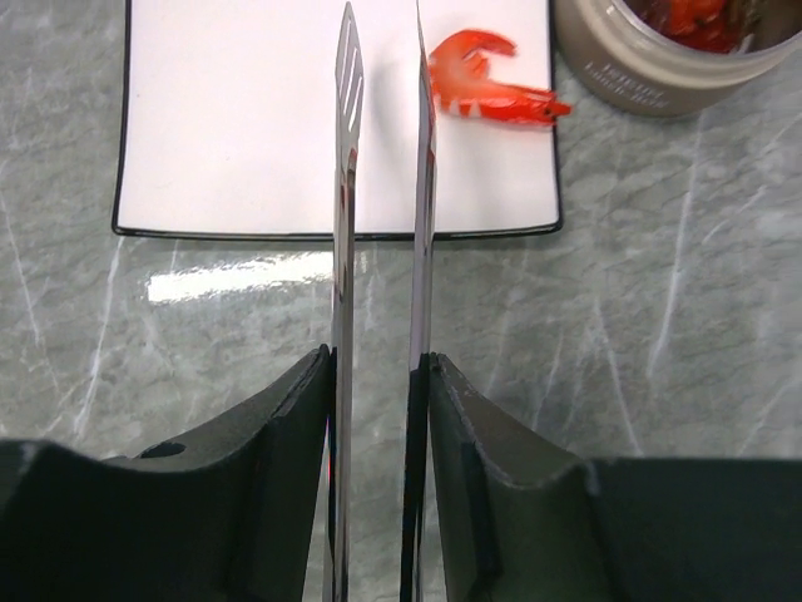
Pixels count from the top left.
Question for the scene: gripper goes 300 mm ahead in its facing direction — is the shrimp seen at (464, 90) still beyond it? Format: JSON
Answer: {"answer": false}
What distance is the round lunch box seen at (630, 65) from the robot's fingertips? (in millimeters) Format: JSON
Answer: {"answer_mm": 181}
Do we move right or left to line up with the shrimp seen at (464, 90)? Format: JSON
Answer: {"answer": "right"}
